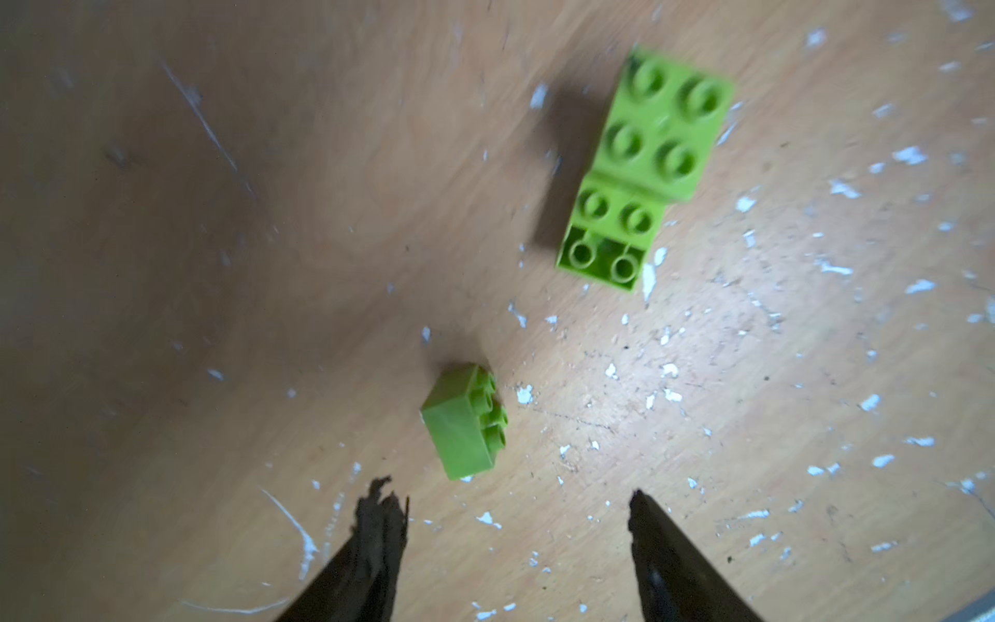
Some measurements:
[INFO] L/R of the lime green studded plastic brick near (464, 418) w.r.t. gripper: Left.
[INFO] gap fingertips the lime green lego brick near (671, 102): 12.0 cm.
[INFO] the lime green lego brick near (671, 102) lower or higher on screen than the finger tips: Higher.
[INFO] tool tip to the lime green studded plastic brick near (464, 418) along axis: 4.3 cm.
